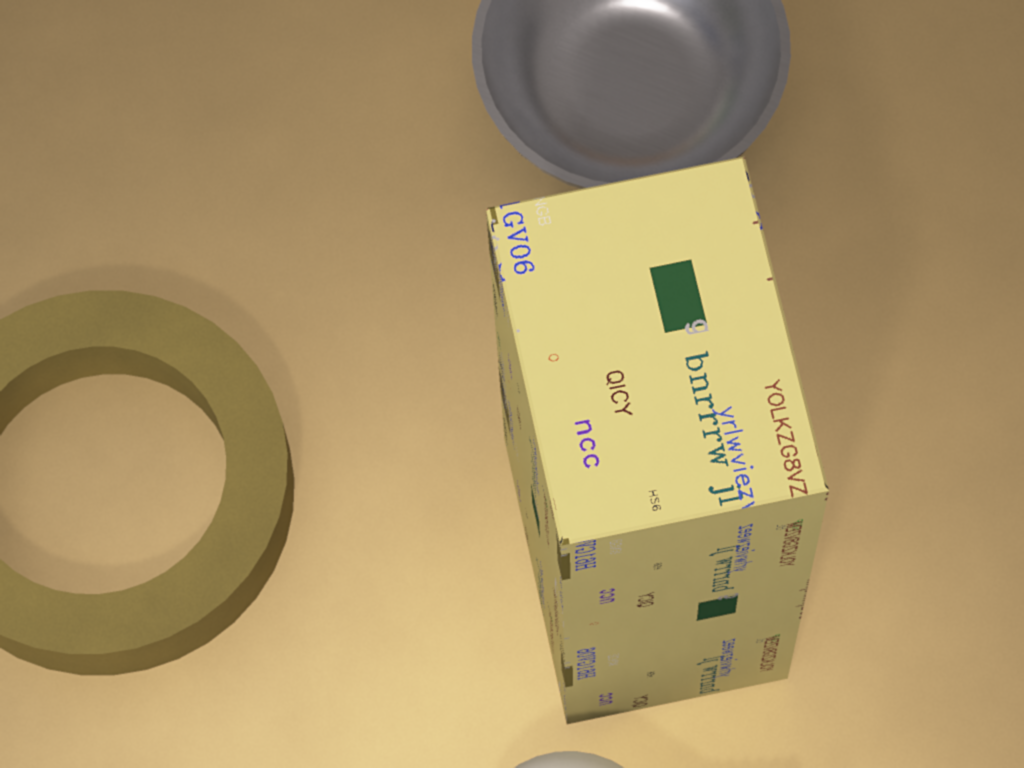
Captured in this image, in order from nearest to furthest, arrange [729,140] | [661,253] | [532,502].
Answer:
[661,253] < [532,502] < [729,140]

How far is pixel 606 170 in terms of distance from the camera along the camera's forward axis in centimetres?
99.3

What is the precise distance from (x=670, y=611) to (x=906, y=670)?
0.401ft

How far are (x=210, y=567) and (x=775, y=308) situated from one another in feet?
0.72

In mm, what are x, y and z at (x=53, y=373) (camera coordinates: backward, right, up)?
(-971, -137, 3)

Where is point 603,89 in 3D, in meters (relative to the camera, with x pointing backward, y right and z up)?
(-1.006, 0.028, 0.091)

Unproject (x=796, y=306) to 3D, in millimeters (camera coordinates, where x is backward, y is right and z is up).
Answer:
(-984, 86, 23)

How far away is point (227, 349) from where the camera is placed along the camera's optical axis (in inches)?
37.73

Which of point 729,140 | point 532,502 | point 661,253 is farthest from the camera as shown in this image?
point 729,140

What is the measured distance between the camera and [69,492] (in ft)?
3.18

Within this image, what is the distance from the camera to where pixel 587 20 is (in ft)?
3.33

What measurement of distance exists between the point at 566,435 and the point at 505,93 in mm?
234

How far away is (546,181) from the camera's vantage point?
3.282 ft

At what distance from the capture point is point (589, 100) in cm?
100.5

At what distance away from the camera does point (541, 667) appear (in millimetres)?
948

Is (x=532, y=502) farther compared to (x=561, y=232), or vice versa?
(x=532, y=502)

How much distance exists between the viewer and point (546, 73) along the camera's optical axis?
1008 millimetres

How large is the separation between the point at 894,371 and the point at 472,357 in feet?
0.42

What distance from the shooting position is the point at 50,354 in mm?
959

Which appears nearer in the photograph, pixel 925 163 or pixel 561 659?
pixel 561 659

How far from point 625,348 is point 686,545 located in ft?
0.17

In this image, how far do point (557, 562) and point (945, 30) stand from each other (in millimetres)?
287

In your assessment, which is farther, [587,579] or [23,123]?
[23,123]
